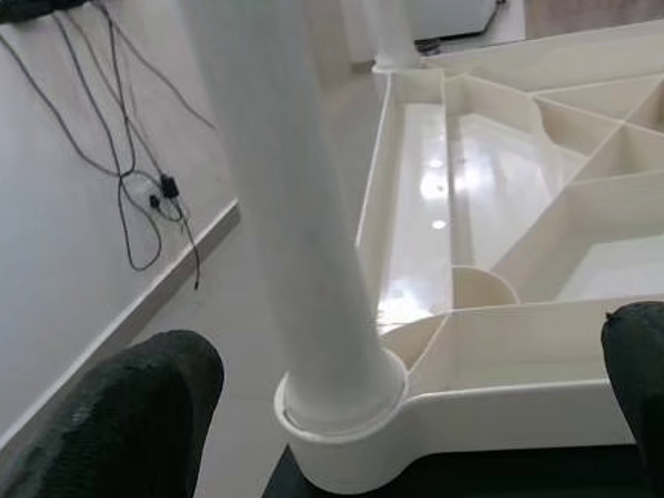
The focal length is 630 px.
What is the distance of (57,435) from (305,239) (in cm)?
11.3

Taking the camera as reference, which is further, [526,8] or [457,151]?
[526,8]

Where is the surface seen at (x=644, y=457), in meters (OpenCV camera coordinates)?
(0.044, 0.030, 0.084)

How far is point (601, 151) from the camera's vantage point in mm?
364

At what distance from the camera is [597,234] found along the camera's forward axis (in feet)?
1.08

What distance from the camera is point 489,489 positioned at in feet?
0.71

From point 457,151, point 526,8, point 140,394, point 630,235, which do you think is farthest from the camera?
point 526,8

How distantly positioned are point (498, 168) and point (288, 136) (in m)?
0.30

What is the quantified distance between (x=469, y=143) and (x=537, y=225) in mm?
197

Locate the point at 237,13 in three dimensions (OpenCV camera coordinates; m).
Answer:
(-0.022, -0.055, 0.150)

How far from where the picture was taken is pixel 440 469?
22.8cm

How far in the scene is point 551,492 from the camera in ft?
0.69

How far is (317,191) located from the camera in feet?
0.57

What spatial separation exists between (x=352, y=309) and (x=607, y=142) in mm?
250

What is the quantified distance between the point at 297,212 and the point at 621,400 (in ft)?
0.34

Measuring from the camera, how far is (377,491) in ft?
0.75

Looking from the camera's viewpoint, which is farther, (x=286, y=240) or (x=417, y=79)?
(x=417, y=79)

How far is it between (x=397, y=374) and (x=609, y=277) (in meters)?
0.14

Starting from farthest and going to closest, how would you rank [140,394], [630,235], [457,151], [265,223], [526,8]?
[526,8]
[457,151]
[630,235]
[265,223]
[140,394]

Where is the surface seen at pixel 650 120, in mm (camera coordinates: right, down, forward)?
(227, -92, 435)

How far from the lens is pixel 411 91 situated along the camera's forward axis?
58.1cm

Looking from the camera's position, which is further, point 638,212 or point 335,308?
point 638,212

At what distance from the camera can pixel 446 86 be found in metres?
0.55
